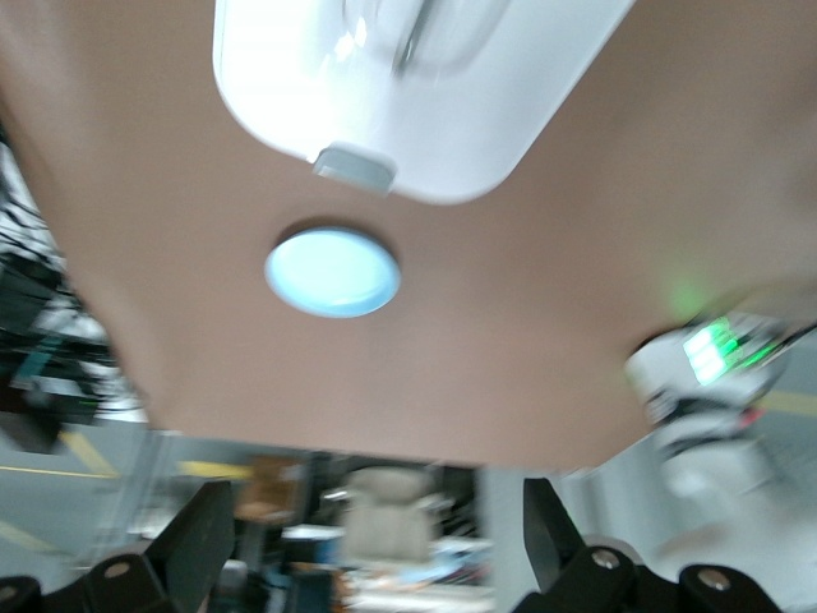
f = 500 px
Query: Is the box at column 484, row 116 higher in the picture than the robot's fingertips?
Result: yes
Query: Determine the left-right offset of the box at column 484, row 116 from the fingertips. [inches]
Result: right 2.7
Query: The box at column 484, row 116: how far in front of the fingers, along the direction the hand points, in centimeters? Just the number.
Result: 22.7
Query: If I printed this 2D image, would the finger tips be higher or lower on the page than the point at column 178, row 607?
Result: higher
